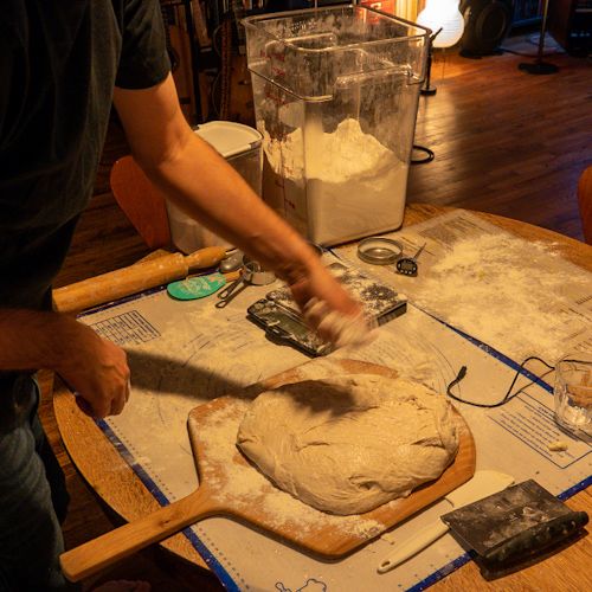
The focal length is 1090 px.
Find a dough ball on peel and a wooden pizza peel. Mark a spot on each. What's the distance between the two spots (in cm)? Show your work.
Dough ball on peel: at (351, 441), depth: about 134.3 cm
Wooden pizza peel: at (252, 512), depth: about 128.4 cm
Offset in the image plane: about 14.0 cm
Depth offset = 134.3 - 128.4 = 5.9 cm
Distance = sqrt(offset in the image plane^2 + depth offset^2) = sqrt(14.0^2 + 5.9^2) = 15.2 cm
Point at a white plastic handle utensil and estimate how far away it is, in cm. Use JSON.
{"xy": [438, 527], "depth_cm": 126.7}
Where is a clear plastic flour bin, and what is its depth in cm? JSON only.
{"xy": [335, 116], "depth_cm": 176.1}
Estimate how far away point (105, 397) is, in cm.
126.2
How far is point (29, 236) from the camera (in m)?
1.29
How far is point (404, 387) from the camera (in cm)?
142.4
